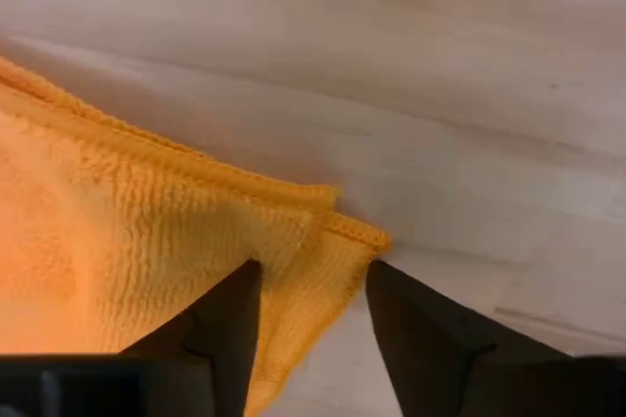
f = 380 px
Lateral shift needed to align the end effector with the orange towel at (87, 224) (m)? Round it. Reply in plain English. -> 0.07 m to the left.
